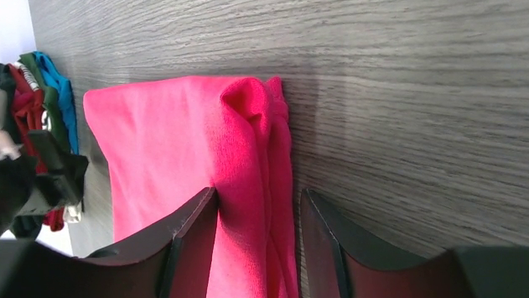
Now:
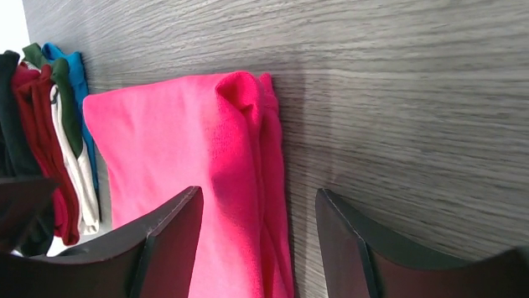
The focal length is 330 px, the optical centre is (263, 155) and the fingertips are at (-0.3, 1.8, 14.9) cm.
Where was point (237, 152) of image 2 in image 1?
[244, 163]
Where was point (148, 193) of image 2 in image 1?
[149, 196]
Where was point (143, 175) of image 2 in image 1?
[144, 177]
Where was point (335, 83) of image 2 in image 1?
[352, 92]
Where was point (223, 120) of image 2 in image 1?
[229, 130]
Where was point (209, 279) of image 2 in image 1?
[210, 291]
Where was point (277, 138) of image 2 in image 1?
[286, 147]
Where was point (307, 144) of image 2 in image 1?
[318, 155]
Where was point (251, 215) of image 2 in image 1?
[256, 229]
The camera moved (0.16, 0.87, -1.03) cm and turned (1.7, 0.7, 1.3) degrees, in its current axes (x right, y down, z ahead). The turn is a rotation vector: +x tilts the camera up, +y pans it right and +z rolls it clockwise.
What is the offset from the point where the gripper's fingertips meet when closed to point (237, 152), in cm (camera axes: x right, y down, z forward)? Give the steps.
Same point in image 1: (244, 163)
Lens distortion: small
Corrected for the turn = (244, 163) rotated by (-1.7, -0.7, -1.3) degrees = (240, 173)
Shift in y = 173 - 152 = 21 px
Pixels from centre = 173 - 155 = 18 px
Depth = (focal length * move down - pixels from centre * move ahead) / shift = (330 * 0.87 - 18 * (-1.03)) / 21 = (287.1 - (-18.54)) / 21 = 305.64 / 21 = 14.6 cm
Right of the camera = (x - centre x) * depth / focal length = (237 - 263) * 14.6 / 330 = -1.2 cm
Down from the camera = (y - centre y) * depth / focal length = (152 - 155) * 14.6 / 330 = -0.1 cm
Offset = (right, down, depth) - fingertips = (-1.2, -0.1, 14.6) - (-0.3, 1.8, 14.9) = (-0.9, -1.9, -0.3) cm
Between the fingers? maybe
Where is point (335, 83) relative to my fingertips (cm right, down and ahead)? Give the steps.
Same point in image 1: (352, 92)
Lens distortion: small
Corrected for the turn = (352, 92) rotated by (-1.7, -0.7, -1.3) degrees = (346, 100)
Shift in y = 100 - 83 = 17 px
Pixels from centre = 100 - 155 = -55 px
Depth = (focal length * move down - pixels from centre * move ahead) / shift = (330 * 0.87 - (-55) * (-1.03)) / 17 = (287.1 - 56.65) / 17 = 230.45 / 17 = 13.6 cm
Right of the camera = (x - centre x) * depth / focal length = (335 - 263) * 13.6 / 330 = 3.0 cm
Down from the camera = (y - centre y) * depth / focal length = (83 - 155) * 13.6 / 330 = -3.0 cm
Offset = (right, down, depth) - fingertips = (3.0, -3.0, 13.6) - (-0.3, 1.8, 14.9) = (3.3, -4.8, -1.3) cm
Between the fingers? no
